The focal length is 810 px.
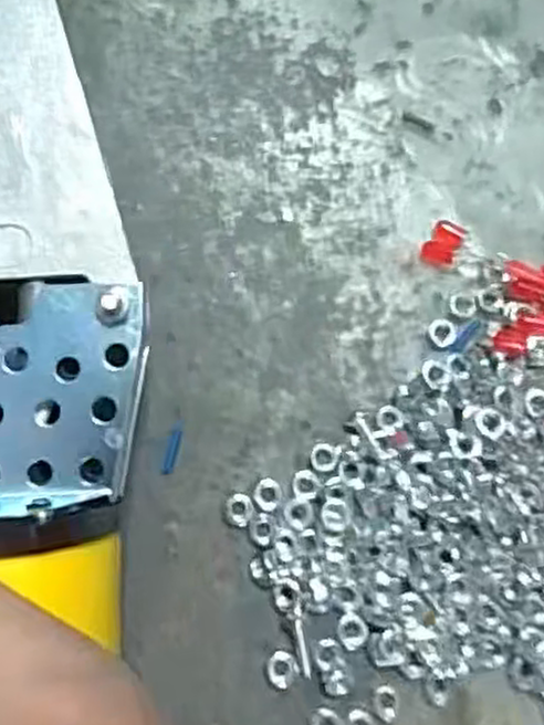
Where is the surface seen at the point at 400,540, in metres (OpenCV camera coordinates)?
(0.029, 0.039, 0.198)

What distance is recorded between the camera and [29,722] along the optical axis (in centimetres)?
12.1

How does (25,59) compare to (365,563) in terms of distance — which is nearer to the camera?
(25,59)

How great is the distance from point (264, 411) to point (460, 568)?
5.7 centimetres

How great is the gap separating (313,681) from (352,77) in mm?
150

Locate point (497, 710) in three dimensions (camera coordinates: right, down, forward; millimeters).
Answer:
(50, 76, 202)

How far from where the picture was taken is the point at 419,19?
0.222 m

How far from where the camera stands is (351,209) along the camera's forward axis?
0.212m

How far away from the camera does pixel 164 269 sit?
0.206m

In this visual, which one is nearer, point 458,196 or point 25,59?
point 25,59

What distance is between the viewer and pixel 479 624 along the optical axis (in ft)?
0.657

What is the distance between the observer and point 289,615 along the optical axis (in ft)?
0.650

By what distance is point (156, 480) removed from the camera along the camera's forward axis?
7.92 inches

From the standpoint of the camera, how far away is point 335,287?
0.210 metres

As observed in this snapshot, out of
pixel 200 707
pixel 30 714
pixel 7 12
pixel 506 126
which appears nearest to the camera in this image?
pixel 30 714

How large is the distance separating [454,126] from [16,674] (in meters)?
0.168

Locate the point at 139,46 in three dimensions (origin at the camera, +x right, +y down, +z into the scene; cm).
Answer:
(-3.7, -8.8, 21.3)

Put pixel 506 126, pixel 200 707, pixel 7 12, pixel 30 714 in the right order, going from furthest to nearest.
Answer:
pixel 506 126, pixel 200 707, pixel 7 12, pixel 30 714

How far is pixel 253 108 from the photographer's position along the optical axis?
21.4 centimetres

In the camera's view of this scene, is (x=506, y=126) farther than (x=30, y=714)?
Yes

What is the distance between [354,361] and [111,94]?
0.096 meters

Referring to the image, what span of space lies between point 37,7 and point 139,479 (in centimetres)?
11.2

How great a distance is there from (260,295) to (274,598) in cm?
7.0
